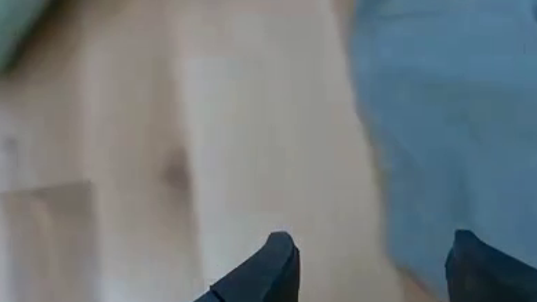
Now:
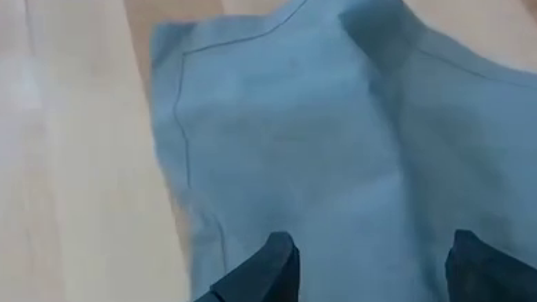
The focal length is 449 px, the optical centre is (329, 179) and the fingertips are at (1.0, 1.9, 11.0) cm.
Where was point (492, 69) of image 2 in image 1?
out of view
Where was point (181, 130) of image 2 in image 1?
[374, 83]
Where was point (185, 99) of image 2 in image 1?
[378, 57]
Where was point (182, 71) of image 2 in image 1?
[377, 32]
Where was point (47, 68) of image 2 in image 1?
[267, 15]
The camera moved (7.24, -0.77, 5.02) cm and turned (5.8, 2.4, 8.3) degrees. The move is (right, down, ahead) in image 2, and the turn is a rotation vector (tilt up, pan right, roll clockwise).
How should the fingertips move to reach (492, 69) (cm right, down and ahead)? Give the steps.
In image 1: out of view, so can't triangulate
Depth by eye ~ 22.1 cm
Right of the camera = (x - centre x) * depth / focal length = (492 - 329) * 22.1 / 449 = 8.0 cm
Down from the camera = (y - centre y) * depth / focal length = (69 - 179) * 22.1 / 449 = -5.4 cm
From the fingertips = (right, down, depth) - fingertips = (8.0, -5.4, 22.1) - (1.0, 1.9, 11.0) = (7.0, -7.3, 11.1) cm
If I closed now, would that point be between the fingertips? no
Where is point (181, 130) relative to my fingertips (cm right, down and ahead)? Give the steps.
In image 1: (374, 83)
Lens distortion: small
Without the rotation = (374, 83) rotated by (-5.8, -2.4, -8.3) degrees = (344, 126)
Disparity in x = 344 - 181 = 163 px
Pixels from centre = 344 - 329 = 15 px
Depth = (focal length * move right - pixels from centre * move ahead) / disparity = (449 * 7.24 - 15 * 5.02) / 163 = (3250.76 - 75.3) / 163 = 3175.46 / 163 = 19.5 cm
Right of the camera = (x - centre x) * depth / focal length = (181 - 329) * 19.5 / 449 = -6.4 cm
Down from the camera = (y - centre y) * depth / focal length = (130 - 179) * 19.5 / 449 = -2.1 cm
From the fingertips = (right, down, depth) - fingertips = (-6.4, -2.1, 19.5) - (1.0, 1.9, 11.0) = (-7.4, -4.0, 8.5) cm
If I closed now, would that point be between the fingertips? no
